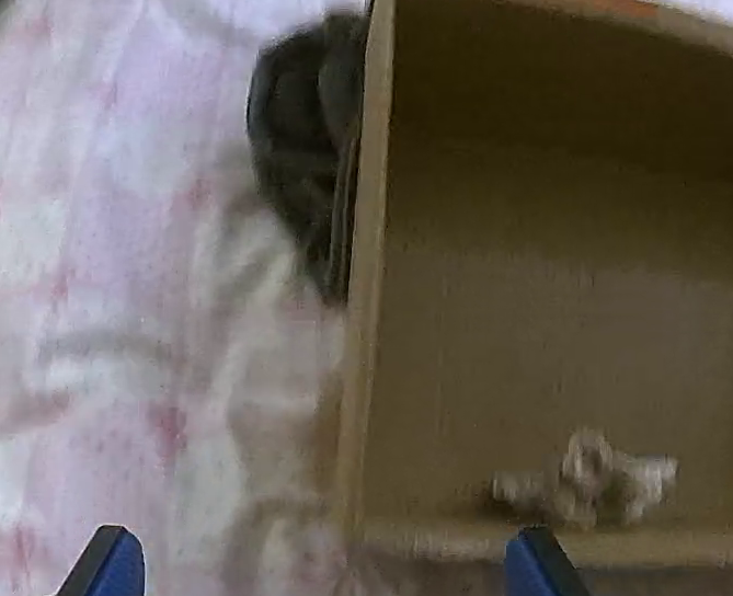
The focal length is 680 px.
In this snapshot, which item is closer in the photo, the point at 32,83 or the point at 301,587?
the point at 301,587

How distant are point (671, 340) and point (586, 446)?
0.10m

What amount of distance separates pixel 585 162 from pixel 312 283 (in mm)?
146

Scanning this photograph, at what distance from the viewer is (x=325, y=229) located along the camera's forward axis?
0.32 metres

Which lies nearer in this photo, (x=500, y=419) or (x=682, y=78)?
(x=682, y=78)

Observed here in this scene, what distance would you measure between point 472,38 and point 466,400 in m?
0.15

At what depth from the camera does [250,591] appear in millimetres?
227

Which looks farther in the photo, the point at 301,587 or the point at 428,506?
the point at 428,506

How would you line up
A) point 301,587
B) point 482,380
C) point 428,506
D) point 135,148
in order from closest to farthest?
1. point 301,587
2. point 428,506
3. point 482,380
4. point 135,148

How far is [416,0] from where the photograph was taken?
0.22m

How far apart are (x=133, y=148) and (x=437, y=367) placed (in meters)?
0.20

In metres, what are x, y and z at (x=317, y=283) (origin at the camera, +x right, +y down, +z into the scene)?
(-0.023, -0.007, 0.318)

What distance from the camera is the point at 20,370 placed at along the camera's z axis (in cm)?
26.8

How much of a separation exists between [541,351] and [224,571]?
0.16m

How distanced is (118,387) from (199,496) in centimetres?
6.1

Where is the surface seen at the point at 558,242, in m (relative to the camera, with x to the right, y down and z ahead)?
(0.089, -0.026, 0.304)

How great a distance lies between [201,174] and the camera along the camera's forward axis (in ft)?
1.14

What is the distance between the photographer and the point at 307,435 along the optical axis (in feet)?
0.89

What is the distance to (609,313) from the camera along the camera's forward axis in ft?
0.98

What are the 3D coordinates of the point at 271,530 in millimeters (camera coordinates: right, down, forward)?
(-36, 88, 243)

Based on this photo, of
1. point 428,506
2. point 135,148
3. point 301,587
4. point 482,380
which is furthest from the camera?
point 135,148

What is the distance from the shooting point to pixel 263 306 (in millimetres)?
309

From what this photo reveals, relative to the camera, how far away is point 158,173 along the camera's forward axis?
34.2 cm
